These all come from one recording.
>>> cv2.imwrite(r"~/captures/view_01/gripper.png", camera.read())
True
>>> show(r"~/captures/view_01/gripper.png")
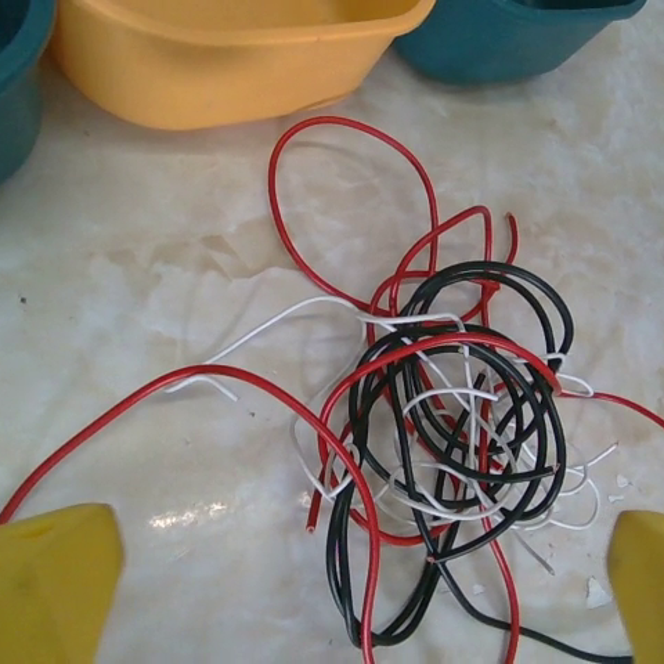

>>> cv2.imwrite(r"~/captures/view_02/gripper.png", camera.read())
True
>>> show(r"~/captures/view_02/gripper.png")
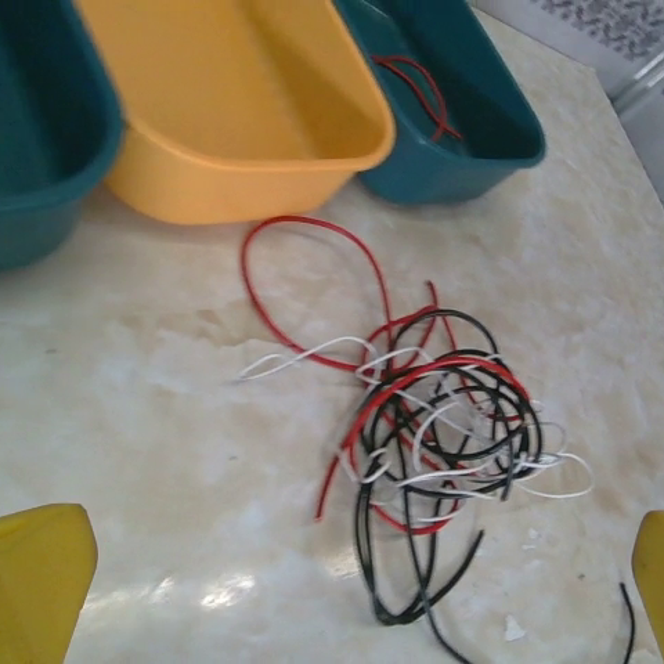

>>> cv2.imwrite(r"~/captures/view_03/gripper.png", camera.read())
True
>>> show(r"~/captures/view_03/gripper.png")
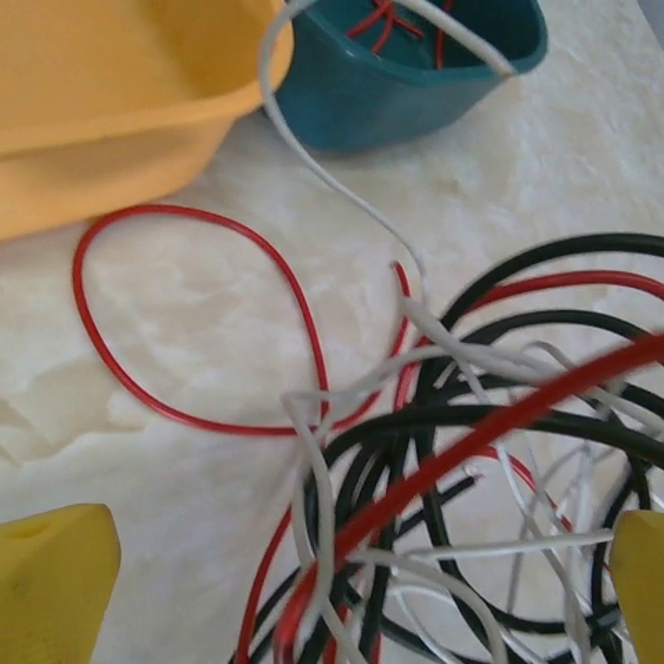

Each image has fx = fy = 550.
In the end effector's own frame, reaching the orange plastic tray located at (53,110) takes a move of 112 mm left, 60 mm up and 138 mm forward.
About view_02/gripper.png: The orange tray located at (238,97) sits 321 mm from the gripper's fingertips.
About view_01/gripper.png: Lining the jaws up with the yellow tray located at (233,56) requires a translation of 45 mm left and 77 mm up.
